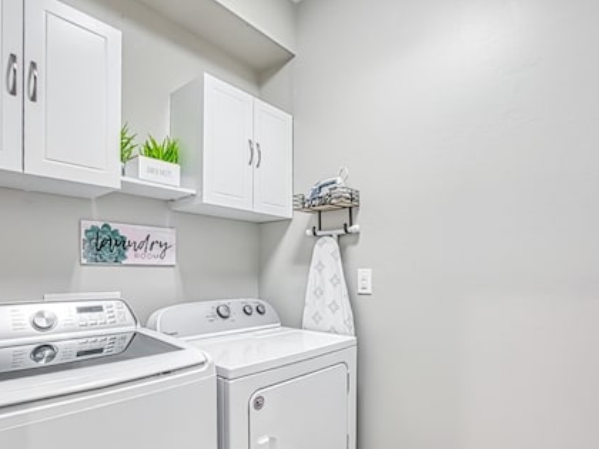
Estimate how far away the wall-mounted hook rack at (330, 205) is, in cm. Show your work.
Edges: (293, 205), (360, 205)
True size ≈ 35.9 cm
Apparent size = 360 - 293 = 67 px
Focal length ≈ 380 px
Distance from the camera = focal length × true size / apparent size = 380 × 35.9 / 67 = 203.6 cm
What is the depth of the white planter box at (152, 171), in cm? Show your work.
Edges: (124, 164), (180, 176)
True size ≈ 25.4 cm
Apparent size = √((180 - 124)² + (176 - 164)²) = 57 px
Distance from the camera = focal length × true size / apparent size = 380 × 25.4 / 57 = 169.3 cm
